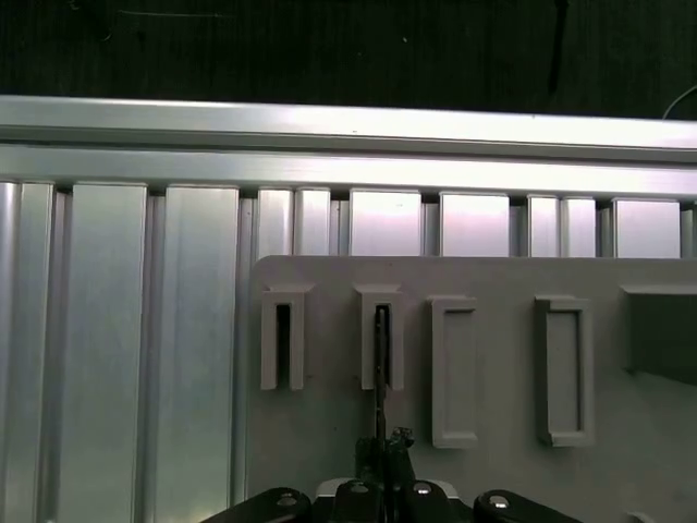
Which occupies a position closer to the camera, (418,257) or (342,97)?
(418,257)

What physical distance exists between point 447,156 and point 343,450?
133mm

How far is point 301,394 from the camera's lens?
177 mm

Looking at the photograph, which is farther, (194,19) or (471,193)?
(194,19)

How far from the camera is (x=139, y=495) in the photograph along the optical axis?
17.9cm

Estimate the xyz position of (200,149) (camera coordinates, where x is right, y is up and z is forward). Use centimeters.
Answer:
(-6.3, 5.1, 18.5)

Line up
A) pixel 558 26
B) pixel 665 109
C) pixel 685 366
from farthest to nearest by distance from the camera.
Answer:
pixel 665 109 → pixel 558 26 → pixel 685 366

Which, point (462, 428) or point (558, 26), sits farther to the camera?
point (558, 26)

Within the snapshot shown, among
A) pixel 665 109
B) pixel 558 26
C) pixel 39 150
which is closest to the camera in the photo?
pixel 39 150

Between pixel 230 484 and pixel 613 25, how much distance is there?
131.2 cm

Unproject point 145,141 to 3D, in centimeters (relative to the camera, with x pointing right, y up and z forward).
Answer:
(-8.6, 5.4, 18.3)

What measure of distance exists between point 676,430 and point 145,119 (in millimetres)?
263

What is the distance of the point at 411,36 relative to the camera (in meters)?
1.003

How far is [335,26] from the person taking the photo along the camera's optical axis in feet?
3.258

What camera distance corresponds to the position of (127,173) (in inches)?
7.15

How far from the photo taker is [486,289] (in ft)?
0.593

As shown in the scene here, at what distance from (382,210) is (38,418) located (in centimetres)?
16.8

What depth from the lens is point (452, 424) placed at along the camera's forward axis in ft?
0.554

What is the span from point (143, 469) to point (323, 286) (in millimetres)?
108

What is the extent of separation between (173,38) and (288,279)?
40.26 inches

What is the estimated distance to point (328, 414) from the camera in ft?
0.581

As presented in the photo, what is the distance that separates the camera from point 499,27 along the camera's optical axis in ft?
3.344

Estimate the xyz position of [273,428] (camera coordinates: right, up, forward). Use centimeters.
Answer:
(-3.0, -6.6, 17.7)
